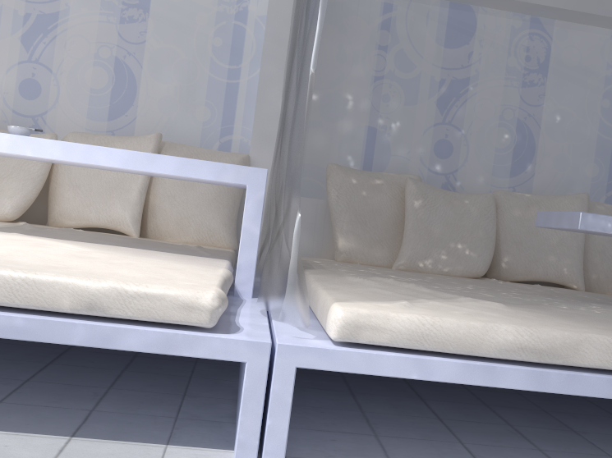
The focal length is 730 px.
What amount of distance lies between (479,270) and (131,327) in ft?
7.22

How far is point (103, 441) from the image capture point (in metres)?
1.79

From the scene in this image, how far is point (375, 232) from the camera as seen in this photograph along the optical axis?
366 cm

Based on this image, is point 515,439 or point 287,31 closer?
point 515,439

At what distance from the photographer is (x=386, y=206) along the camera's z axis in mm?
3705

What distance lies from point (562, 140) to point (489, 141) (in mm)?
430

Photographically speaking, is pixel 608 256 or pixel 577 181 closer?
pixel 608 256

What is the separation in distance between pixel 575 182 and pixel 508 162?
416 mm

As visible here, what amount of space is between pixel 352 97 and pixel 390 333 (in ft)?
7.90

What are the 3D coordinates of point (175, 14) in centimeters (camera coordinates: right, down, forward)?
(-68, -113, 388)

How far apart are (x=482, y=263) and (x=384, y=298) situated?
1.60 meters

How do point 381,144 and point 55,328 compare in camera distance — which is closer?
point 55,328

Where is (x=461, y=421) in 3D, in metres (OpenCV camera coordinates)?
(0.51, 0.63, 2.37)

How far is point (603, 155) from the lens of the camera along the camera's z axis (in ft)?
13.4

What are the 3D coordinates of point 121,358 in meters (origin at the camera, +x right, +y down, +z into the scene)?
(-0.68, 0.48, 2.72)

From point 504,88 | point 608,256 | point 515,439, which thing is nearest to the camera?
point 515,439

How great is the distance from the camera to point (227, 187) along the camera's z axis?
3.62 m

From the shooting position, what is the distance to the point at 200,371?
2656 millimetres

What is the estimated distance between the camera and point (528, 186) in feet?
13.3

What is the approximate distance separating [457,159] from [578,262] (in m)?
0.87

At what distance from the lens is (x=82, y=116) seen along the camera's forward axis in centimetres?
386

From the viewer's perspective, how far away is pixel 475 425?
2.33m

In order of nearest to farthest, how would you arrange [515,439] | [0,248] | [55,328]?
[55,328], [0,248], [515,439]
